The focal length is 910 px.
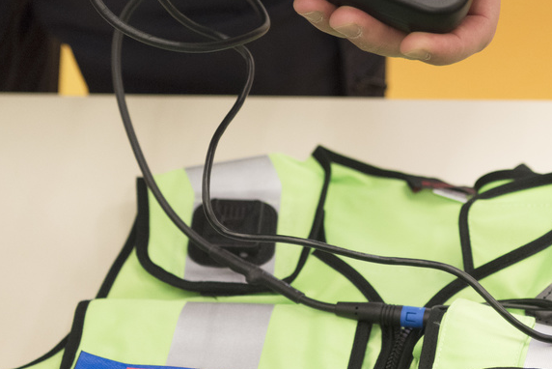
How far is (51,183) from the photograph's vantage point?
35.7 inches

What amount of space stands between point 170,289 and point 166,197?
0.09 metres

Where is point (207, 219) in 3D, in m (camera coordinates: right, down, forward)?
(-0.06, 0.03, 0.77)

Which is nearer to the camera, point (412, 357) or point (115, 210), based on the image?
point (412, 357)

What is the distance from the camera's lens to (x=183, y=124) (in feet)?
3.11

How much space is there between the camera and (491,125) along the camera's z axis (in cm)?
93

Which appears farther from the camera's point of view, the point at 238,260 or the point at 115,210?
the point at 115,210

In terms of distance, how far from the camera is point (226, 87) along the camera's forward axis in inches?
41.9

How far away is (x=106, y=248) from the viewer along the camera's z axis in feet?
2.82

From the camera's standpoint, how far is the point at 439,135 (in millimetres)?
930

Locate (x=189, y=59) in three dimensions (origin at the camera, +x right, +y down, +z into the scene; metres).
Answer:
(-0.10, -0.14, 1.02)

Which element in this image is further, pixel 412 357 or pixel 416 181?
pixel 416 181

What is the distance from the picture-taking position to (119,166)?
0.91 meters

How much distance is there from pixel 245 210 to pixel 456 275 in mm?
196

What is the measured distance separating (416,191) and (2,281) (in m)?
0.39

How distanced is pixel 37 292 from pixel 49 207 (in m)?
0.10

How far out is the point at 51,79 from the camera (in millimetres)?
1227

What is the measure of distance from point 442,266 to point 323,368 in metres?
0.12

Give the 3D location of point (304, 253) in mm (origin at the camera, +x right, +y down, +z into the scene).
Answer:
(23, 57, 758)

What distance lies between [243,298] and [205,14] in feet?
1.14

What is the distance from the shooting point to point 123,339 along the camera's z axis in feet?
2.36
